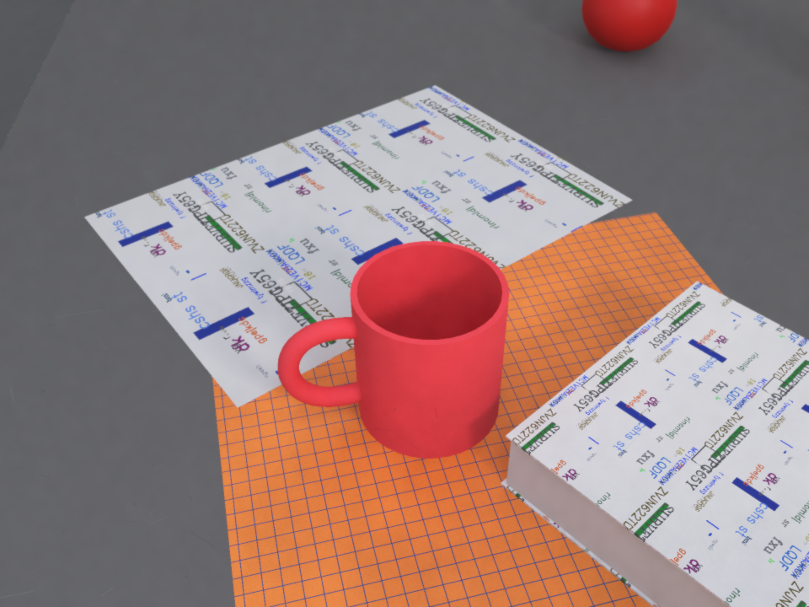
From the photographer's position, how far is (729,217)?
21.05 inches

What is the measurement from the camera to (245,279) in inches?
19.44

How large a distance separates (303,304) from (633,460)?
212 mm

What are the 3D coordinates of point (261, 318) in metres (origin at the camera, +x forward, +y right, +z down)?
(0.468, -0.081, 0.008)

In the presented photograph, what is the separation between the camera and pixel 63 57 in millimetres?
726

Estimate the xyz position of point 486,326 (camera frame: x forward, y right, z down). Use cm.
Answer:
(35.0, 3.5, 1.0)

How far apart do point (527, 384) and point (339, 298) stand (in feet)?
0.403

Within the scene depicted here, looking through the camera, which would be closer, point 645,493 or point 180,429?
point 645,493

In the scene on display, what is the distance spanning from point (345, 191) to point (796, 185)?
30.7 cm

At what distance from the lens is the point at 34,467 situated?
0.393 meters

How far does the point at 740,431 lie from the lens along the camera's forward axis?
0.358 m

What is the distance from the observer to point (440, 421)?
0.375 metres

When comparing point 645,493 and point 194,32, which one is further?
point 194,32

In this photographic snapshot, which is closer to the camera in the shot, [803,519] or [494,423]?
[803,519]

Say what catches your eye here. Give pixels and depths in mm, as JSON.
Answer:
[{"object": "mug", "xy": [410, 374], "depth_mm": 356}]

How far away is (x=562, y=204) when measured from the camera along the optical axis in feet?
1.795

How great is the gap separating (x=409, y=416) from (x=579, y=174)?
0.271 m

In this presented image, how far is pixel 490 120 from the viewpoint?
2.071 ft
